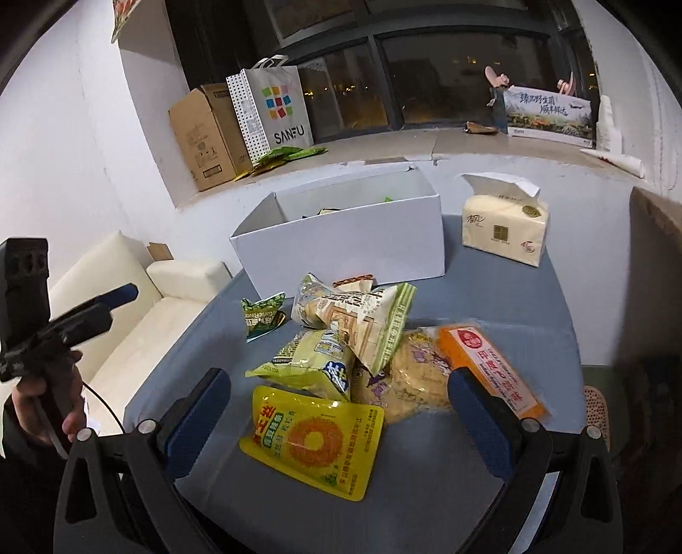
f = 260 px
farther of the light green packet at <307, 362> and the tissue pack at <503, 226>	tissue pack
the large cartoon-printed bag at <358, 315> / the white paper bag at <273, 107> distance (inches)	36.7
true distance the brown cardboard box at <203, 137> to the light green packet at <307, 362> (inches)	35.8
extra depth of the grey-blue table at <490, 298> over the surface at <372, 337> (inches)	3.2
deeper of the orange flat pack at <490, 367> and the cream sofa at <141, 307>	cream sofa
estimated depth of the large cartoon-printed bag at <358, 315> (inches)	8.3
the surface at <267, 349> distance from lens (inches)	12.7
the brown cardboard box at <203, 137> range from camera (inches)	28.3
